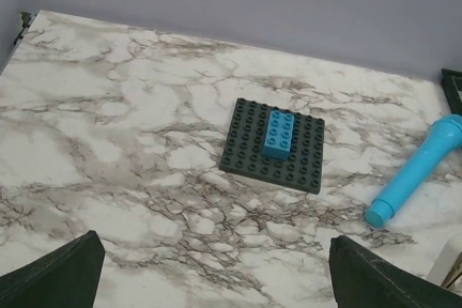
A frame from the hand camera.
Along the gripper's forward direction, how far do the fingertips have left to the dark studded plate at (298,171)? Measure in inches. 10.9 in
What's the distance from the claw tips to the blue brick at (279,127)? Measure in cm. 40.6 cm
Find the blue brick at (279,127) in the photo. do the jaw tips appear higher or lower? lower
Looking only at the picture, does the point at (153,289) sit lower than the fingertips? yes
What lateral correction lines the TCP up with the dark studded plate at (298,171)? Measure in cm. right 9.1 cm
